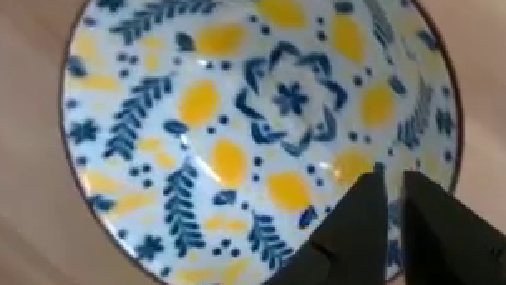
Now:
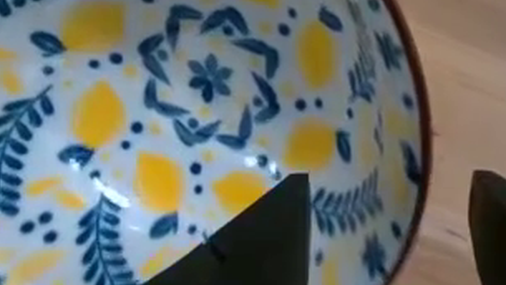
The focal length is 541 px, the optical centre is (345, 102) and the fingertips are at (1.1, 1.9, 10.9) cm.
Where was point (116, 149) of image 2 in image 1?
[204, 132]
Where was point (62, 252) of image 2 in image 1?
[153, 197]
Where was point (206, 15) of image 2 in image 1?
[303, 54]
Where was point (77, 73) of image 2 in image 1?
[195, 69]
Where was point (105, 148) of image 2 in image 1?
[196, 128]
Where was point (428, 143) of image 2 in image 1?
[454, 187]
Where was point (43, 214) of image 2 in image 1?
[146, 165]
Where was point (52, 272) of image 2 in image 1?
[144, 209]
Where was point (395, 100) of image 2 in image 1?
[437, 153]
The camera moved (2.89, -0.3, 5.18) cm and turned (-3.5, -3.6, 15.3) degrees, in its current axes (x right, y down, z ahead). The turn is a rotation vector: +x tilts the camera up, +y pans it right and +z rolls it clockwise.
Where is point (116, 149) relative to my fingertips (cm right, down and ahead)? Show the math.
In image 1: (204, 132)
Lens distortion: small
Without the rotation = (204, 132) rotated by (3.5, 3.6, -15.3) degrees = (248, 130)
Disparity in x = 248 − 116 = 132 px
Pixels from centre = 248 − 345 = -97 px
Depth = (focal length × move right − pixels from centre × move ahead) ÷ disparity = (541 × 2.89 − (-97) × 5.18) ÷ 132 = (1563.49 − (-502.46)) ÷ 132 = 2065.95 ÷ 132 = 15.7 cm
Right of the camera = (x − centre x) × depth ÷ focal length = (116 − 345) × 15.7 ÷ 541 = -6.6 cm
Down from the camera = (y − centre y) × depth ÷ focal length = (149 − 102) × 15.7 ÷ 541 = 1.4 cm
From the fingertips = (right, down, depth) − fingertips = (-6.6, 1.4, 15.7) − (1.1, 1.9, 10.9) = (-7.7, -0.5, 4.8) cm
Between the fingers? no
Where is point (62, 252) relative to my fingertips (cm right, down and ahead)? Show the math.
In image 1: (153, 197)
Lens distortion: small
Without the rotation = (153, 197) rotated by (3.5, 3.6, -15.3) degrees = (218, 204)
Disparity in x = 218 − 62 = 156 px
Pixels from centre = 218 − 345 = -127 px
Depth = (focal length × move right − pixels from centre × move ahead) ÷ disparity = (541 × 2.89 − (-127) × 5.18) ÷ 156 = (1563.49 − (-657.86)) ÷ 156 = 2221.35 ÷ 156 = 14.2 cm
Right of the camera = (x − centre x) × depth ÷ focal length = (62 − 345) × 14.2 ÷ 541 = -7.4 cm
Down from the camera = (y − centre y) × depth ÷ focal length = (252 − 102) × 14.2 ÷ 541 = 3.9 cm
From the fingertips = (right, down, depth) − fingertips = (-7.4, 3.9, 14.2) − (1.1, 1.9, 10.9) = (-8.5, 2.0, 3.3) cm
Between the fingers? no
